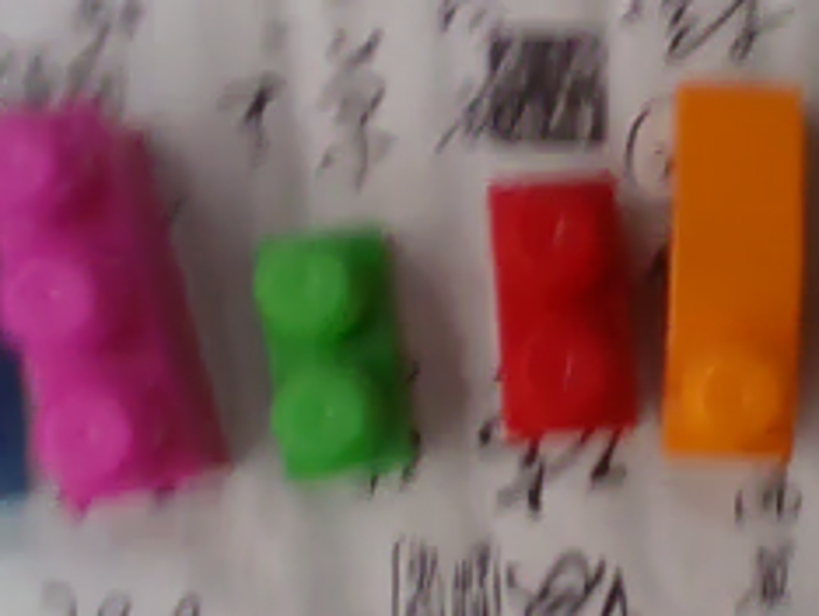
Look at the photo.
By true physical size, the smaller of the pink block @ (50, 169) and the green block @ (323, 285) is the green block.
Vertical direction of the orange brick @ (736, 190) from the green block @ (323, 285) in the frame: up
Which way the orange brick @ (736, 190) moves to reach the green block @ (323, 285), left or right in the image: left.
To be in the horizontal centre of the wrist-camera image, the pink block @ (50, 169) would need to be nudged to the right.
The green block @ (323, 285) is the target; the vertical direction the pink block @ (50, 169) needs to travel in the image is down.
